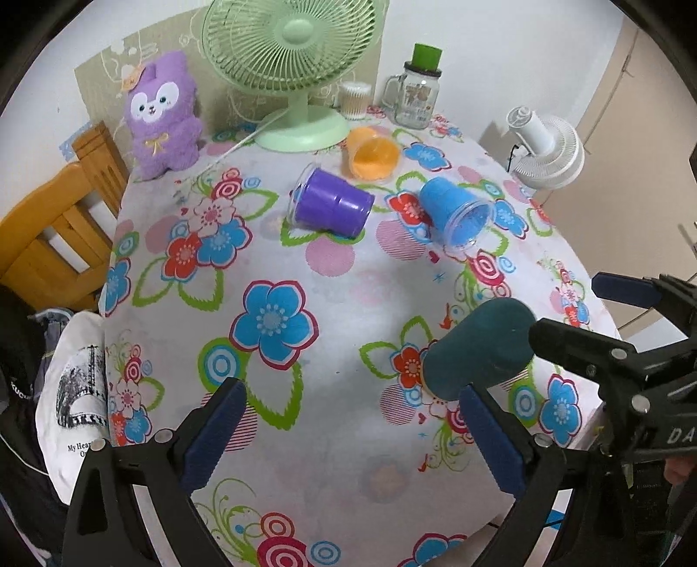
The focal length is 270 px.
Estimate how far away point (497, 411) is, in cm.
8.3
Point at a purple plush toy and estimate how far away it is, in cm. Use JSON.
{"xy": [164, 114], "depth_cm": 26.2}
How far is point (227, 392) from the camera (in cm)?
9.6
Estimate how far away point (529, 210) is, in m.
0.381
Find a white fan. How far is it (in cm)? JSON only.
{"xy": [549, 153], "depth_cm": 55.1}
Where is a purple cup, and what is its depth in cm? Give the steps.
Position in the image: (333, 205)
Edge pixels: (292, 190), (364, 226)
Size in pixels = sqrt((364 - 292)^2 + (226 - 190)^2) = 80 px
True size ≈ 8.5 cm
Depth = focal length * true size / size in pixels = 270 * 8.5 / 80 = 28.7 cm
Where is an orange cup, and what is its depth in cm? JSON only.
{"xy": [373, 153], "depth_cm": 35.3}
